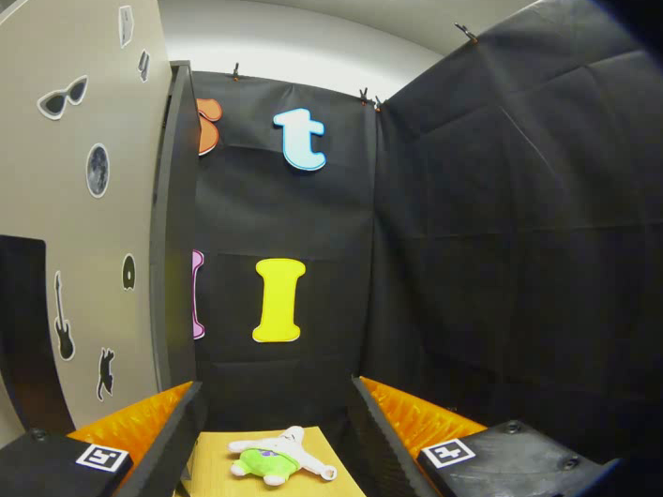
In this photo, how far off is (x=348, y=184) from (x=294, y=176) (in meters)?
0.183

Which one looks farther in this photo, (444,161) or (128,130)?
(444,161)

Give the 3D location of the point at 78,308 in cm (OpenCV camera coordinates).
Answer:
(-15.6, 4.4, 13.6)

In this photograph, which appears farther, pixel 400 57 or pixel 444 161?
pixel 400 57

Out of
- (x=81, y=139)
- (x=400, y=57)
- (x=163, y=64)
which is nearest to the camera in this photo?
(x=81, y=139)

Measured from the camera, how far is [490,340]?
0.572m

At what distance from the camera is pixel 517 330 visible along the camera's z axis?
517 mm

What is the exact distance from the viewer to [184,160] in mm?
419

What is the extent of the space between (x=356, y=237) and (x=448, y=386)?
574 millimetres

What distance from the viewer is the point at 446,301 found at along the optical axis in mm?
706

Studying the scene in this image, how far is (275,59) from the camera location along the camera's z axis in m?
0.928

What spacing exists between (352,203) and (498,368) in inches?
27.21

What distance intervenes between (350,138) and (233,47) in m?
0.643

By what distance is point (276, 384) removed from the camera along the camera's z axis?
82.4 cm

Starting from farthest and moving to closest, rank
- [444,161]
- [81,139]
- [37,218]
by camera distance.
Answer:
[444,161]
[81,139]
[37,218]

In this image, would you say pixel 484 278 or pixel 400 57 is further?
pixel 400 57

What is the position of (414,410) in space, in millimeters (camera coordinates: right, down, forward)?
(38, 74, 105)

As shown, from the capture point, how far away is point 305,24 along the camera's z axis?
3.684 ft

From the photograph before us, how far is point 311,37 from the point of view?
109.8 cm

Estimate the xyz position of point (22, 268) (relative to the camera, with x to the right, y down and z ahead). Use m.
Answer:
(-0.136, 0.011, 0.080)

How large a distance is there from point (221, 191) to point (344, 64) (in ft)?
2.968

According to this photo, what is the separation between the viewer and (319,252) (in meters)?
0.902

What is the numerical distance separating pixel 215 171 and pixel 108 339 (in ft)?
2.272
